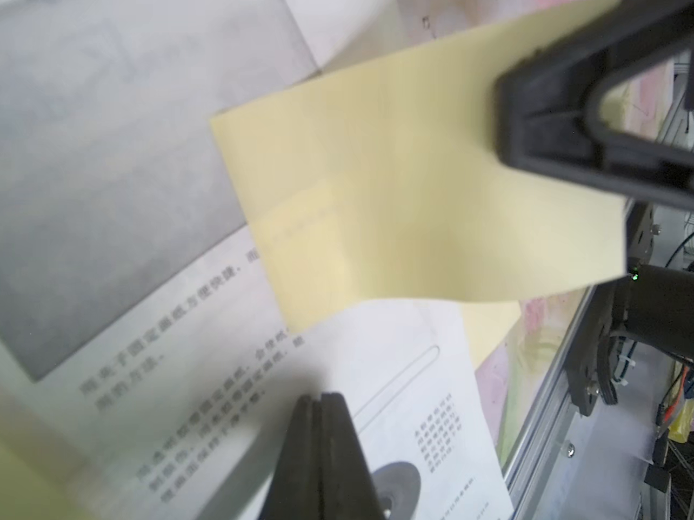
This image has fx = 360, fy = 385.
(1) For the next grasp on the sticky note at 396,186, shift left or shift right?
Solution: right
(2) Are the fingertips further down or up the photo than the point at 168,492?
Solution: up
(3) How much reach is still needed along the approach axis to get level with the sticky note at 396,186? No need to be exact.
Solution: 16 millimeters
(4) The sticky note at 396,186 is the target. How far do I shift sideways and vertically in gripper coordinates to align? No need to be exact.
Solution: right: 18 millimeters, up: 55 millimeters
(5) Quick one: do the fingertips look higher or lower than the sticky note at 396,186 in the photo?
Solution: lower
